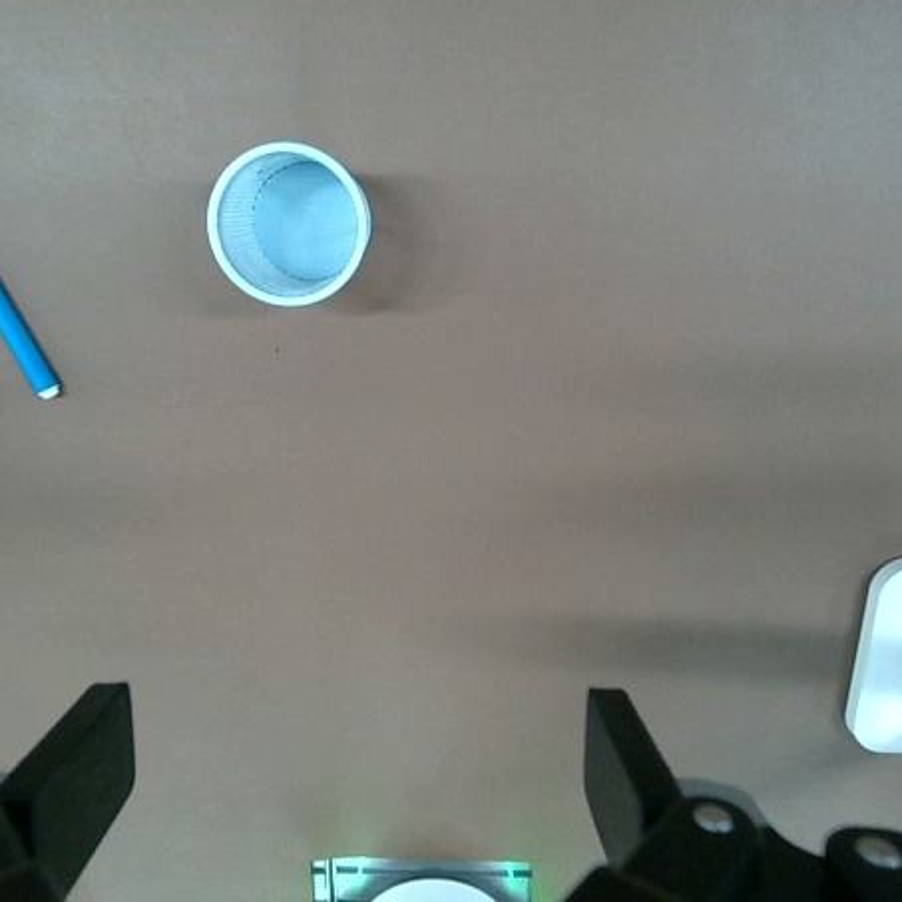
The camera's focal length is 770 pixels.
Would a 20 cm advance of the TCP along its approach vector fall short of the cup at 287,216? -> Yes.
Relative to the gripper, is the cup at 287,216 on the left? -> Yes.
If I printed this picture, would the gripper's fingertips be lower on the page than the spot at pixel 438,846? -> No.
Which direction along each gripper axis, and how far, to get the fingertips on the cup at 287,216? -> Left: 7.4 cm, up: 16.0 cm and forward: 37.8 cm.
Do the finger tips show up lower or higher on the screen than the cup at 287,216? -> Lower.
